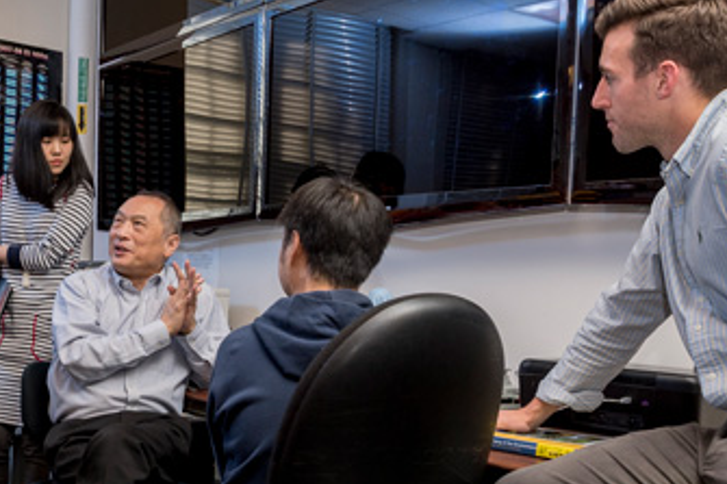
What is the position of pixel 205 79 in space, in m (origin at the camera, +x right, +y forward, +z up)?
(-0.56, 3.16, 0.56)

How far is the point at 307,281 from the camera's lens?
5.25 feet

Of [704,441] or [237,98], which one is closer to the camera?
[704,441]

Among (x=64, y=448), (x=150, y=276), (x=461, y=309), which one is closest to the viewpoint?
(x=461, y=309)

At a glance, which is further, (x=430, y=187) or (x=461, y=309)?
(x=430, y=187)

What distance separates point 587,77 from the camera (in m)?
2.12

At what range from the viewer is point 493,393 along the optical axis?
1.37 metres

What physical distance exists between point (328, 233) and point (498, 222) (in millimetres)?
872

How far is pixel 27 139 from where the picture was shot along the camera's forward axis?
2.84 m

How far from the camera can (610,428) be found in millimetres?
1817

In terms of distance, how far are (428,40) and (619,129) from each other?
37.1 inches

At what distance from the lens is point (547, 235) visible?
225 centimetres

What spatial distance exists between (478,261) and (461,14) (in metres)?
0.62

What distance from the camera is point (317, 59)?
109 inches

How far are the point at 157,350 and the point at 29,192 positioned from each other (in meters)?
0.96

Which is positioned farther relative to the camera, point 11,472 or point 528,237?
point 11,472

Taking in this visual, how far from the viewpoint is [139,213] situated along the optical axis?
2333 millimetres

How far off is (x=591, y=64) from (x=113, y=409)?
138 cm

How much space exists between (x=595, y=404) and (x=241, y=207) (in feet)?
5.02

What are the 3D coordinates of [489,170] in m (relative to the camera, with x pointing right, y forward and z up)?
(0.30, 2.28, 0.16)

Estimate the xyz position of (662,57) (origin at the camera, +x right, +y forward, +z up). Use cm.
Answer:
(45, 152, 28)

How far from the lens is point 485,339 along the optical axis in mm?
1327

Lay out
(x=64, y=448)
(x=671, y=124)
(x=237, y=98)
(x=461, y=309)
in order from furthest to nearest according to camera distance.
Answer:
(x=237, y=98) → (x=64, y=448) → (x=671, y=124) → (x=461, y=309)
